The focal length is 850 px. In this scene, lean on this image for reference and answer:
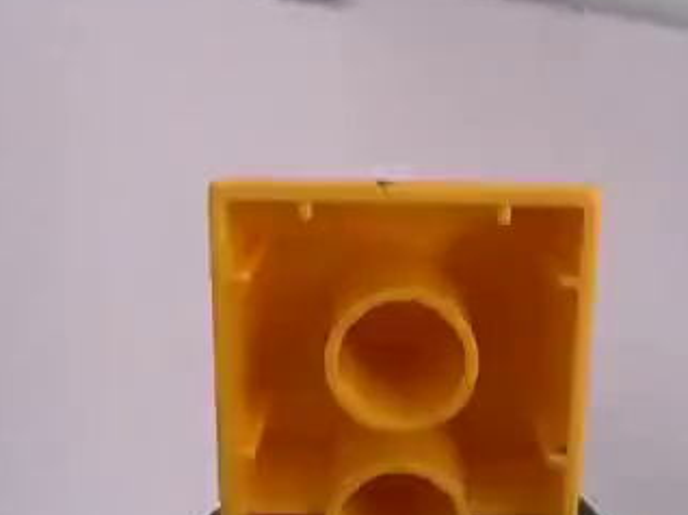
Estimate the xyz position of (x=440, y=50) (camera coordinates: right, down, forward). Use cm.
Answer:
(6.0, -12.8, 51.8)

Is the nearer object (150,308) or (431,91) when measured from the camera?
(150,308)

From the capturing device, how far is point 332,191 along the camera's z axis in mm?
69

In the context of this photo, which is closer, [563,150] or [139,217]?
[139,217]

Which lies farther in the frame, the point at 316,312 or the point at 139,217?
the point at 139,217

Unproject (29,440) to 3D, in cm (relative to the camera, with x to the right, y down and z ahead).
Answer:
(-10.8, 6.3, 29.8)

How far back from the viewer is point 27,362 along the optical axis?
30.9 cm

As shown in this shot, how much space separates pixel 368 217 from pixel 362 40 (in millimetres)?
431

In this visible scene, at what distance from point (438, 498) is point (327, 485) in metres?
0.011

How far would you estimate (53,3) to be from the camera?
0.382 meters

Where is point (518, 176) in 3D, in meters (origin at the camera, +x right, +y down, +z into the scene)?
(0.105, -0.049, 0.503)

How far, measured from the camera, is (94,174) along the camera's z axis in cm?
35.6

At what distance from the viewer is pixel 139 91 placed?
1.267 feet

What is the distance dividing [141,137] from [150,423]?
0.419 ft

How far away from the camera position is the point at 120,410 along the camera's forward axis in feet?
1.047

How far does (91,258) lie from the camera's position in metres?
0.339

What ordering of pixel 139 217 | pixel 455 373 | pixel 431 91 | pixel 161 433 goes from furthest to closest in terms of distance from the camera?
pixel 431 91, pixel 139 217, pixel 161 433, pixel 455 373

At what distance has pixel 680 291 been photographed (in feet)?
1.775

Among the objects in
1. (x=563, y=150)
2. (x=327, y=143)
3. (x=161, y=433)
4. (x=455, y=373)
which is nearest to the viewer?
(x=455, y=373)

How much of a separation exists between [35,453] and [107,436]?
0.083ft

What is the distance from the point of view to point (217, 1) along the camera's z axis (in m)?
0.437

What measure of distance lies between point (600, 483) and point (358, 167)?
0.675 feet

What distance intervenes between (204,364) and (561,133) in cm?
31.0
